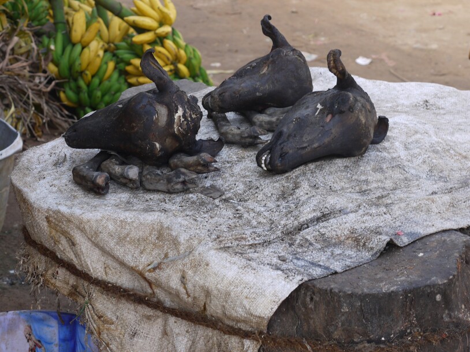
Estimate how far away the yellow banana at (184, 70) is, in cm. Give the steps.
Edge pixels: (180, 63), (185, 78)
True size ≈ 11.9 cm
Size in pixels = √((185 − 180)² + (78 − 63)²) = 16 px
Focal length ≈ 620 px
Depth = focal length × true size / size in pixels = 620 × 11.9 / 16 = 461.1 cm
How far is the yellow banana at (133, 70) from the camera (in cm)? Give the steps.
Edge pixels: (124, 69), (142, 72)
True size ≈ 13.3 cm
Size in pixels = √((142 − 124)² + (72 − 69)²) = 18 px
Depth = focal length × true size / size in pixels = 620 × 13.3 / 18 = 458.1 cm
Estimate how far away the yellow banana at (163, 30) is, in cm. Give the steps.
Edge pixels: (156, 35), (171, 26)
True size ≈ 12.2 cm
Size in pixels = √((171 − 156)² + (35 − 26)²) = 17 px
Depth = focal length × true size / size in pixels = 620 × 12.2 / 17 = 444.9 cm
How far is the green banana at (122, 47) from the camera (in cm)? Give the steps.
Edge pixels: (114, 45), (130, 47)
True size ≈ 11.9 cm
Size in pixels = √((130 − 114)² + (47 − 45)²) = 16 px
Depth = focal length × true size / size in pixels = 620 × 11.9 / 16 = 461.1 cm
